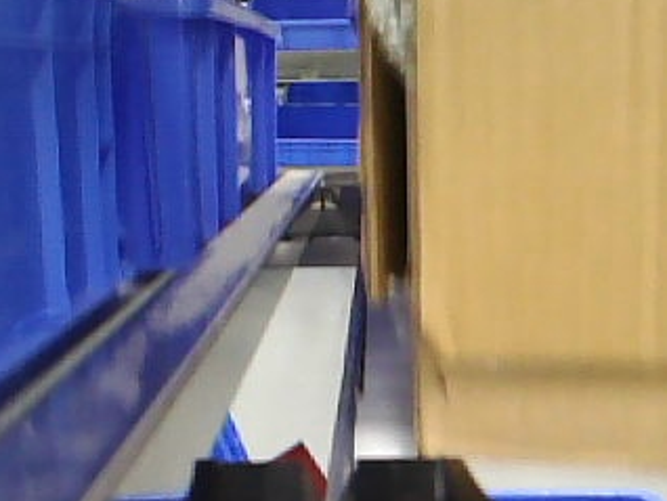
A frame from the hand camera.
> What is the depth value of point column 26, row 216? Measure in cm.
44.1 centimetres.
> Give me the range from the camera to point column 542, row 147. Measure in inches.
11.3 inches.
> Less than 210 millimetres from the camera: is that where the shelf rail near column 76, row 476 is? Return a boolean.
False
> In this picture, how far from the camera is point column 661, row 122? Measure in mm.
283 millimetres.
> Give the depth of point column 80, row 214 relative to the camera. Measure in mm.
507 millimetres.
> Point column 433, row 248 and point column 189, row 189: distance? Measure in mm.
362 millimetres.
